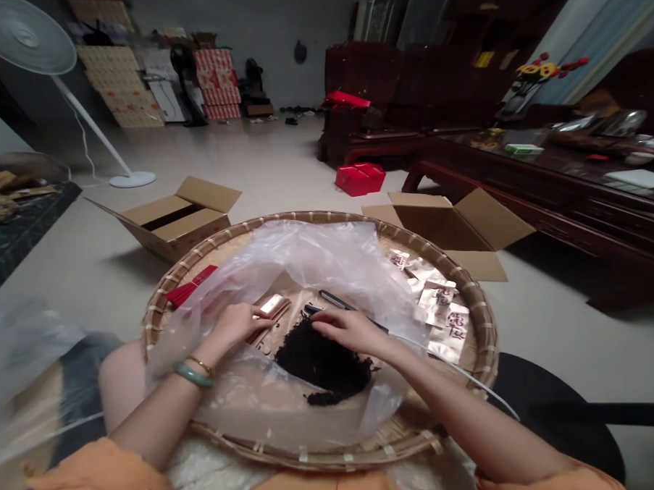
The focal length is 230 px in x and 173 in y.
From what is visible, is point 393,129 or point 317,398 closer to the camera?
point 317,398

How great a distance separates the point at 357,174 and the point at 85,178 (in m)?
2.248

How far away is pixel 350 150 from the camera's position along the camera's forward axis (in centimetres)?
178.9

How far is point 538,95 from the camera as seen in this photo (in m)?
2.364

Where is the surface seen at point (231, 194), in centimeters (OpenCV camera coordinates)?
(-42.8, -30.0, 96.2)

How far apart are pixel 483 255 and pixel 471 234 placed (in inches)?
5.76

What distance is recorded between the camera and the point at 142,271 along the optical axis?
3.372 ft

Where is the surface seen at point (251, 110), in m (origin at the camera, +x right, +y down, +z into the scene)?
(-1.427, -3.357, 4.030)

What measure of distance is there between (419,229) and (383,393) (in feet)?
3.412

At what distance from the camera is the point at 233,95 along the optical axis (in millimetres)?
3766

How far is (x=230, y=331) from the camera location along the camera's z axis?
1.112 ft

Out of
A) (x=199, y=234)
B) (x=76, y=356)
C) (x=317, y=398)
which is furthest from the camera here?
(x=199, y=234)

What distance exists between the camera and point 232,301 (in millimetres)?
439

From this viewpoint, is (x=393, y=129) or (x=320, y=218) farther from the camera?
(x=393, y=129)

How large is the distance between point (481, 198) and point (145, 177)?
7.951 feet

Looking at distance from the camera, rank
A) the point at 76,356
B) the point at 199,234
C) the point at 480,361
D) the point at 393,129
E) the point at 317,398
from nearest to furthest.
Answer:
1. the point at 317,398
2. the point at 480,361
3. the point at 76,356
4. the point at 199,234
5. the point at 393,129

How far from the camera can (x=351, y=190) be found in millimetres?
1739

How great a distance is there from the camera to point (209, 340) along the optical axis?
32.2cm

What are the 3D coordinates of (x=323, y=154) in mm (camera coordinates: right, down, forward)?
(-46, -1259, 2347)

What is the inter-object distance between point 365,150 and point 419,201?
0.941 metres

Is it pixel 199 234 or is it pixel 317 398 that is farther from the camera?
pixel 199 234

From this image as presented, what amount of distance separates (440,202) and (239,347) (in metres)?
1.275

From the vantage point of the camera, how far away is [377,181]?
5.707ft
